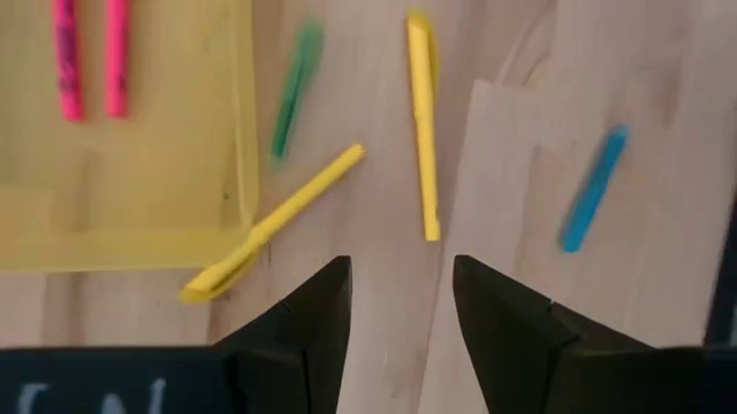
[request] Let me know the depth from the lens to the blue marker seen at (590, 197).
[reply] ~24.0 centimetres
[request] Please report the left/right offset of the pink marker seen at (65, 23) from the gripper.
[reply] Left: 17.5 centimetres
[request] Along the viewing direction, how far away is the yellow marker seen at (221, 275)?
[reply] ~21.9 centimetres
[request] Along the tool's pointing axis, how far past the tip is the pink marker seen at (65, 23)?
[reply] ~12.3 centimetres
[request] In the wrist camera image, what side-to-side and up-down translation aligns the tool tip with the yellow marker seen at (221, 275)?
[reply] Left: 9.9 centimetres, then down: 5.5 centimetres
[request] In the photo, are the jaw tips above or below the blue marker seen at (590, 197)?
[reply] Below
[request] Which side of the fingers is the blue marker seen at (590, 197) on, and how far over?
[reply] Right: 13.1 centimetres
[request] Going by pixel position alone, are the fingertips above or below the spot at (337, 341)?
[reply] Above
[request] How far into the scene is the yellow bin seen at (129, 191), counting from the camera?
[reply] ~21.4 centimetres
